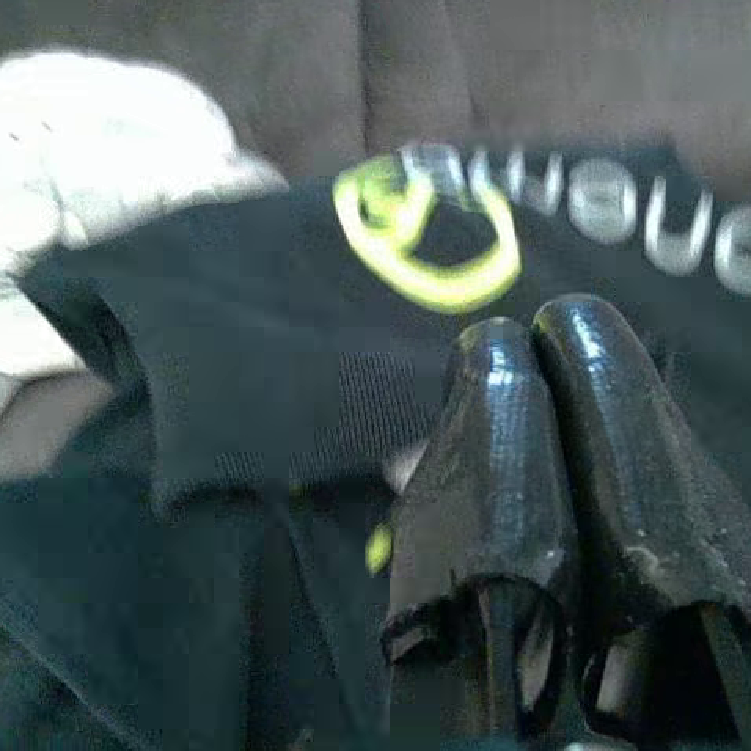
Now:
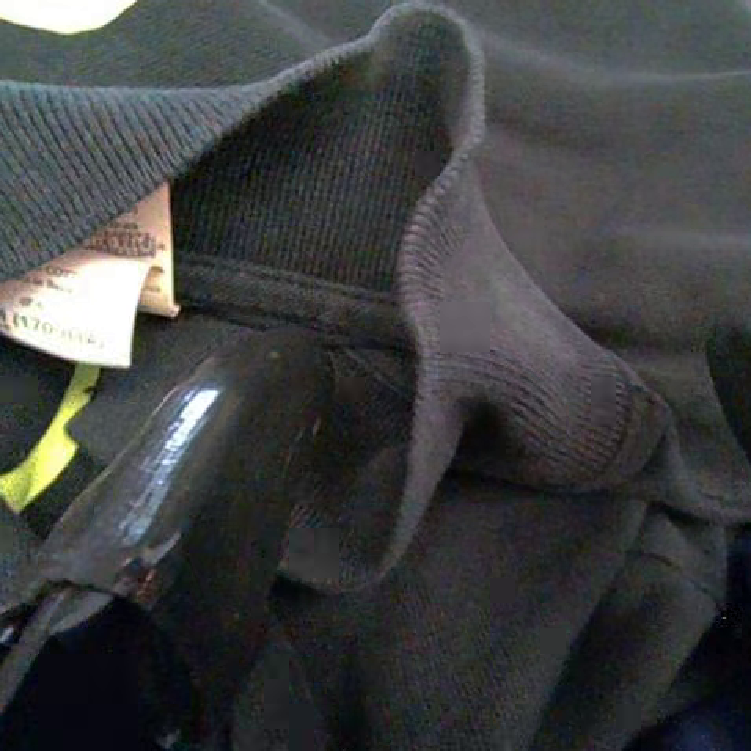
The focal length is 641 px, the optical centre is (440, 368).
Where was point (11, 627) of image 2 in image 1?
on the gripper
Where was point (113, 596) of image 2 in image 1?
on the gripper
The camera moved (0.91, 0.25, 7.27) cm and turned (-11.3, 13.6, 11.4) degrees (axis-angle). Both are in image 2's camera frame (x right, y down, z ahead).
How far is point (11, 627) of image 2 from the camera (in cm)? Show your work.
Same point in image 1: it moves with the camera, so can't triangulate
Depth ≈ 5.4 cm
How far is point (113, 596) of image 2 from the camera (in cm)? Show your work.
Same point in image 1: it moves with the camera, so can't triangulate
Depth ≈ 5.3 cm
